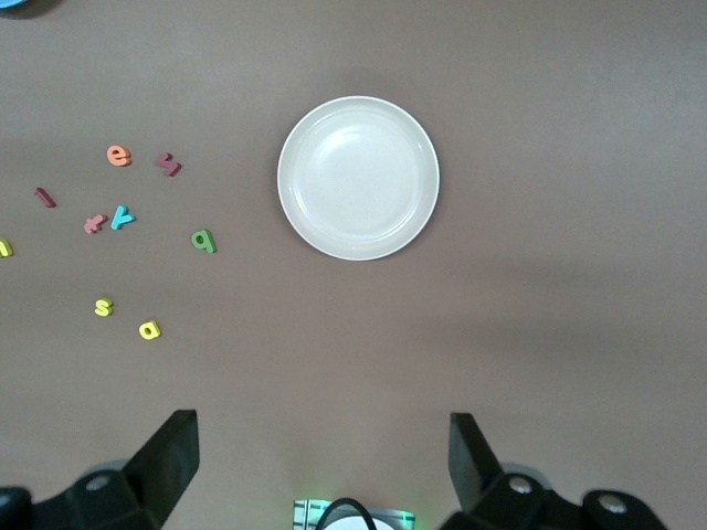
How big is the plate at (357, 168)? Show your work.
True span ~ 20.0 cm
Opposite edges: (358, 96), (358, 260)
Span in the image = 260 - 96 = 164 px
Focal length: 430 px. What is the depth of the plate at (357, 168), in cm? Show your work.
Distance from the camera = focal length * true span / span in the image = 430 * 20.0 / 164 = 52.4 cm
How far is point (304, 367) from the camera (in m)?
0.624
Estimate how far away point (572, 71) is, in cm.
50.1
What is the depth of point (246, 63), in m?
0.520
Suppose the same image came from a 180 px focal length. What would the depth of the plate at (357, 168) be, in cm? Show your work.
Distance from the camera = focal length * true span / span in the image = 180 * 20.0 / 164 = 22.0 cm
